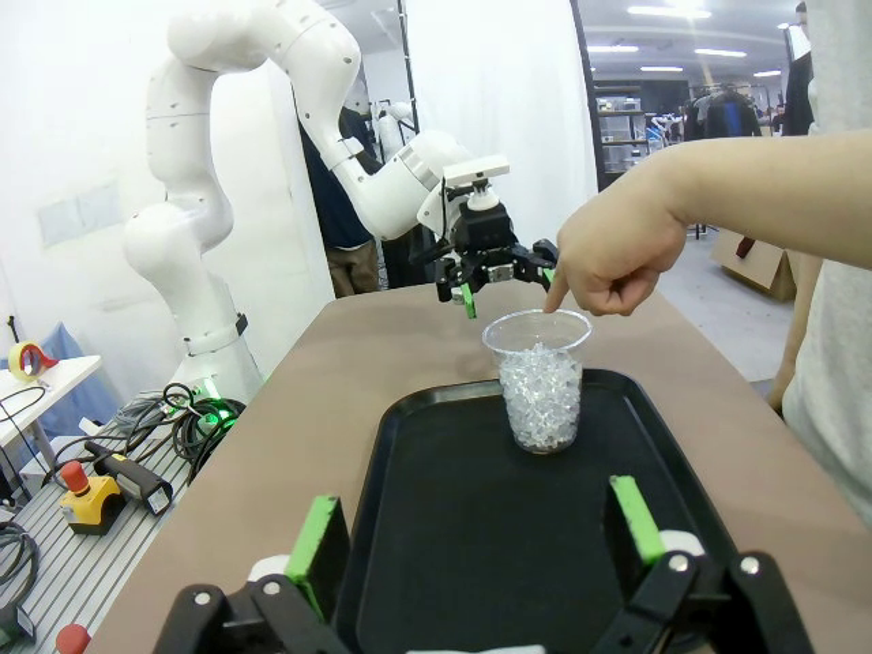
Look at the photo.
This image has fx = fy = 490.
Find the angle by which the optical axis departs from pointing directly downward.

About 68°.

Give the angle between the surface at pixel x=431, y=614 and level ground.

About 1°.

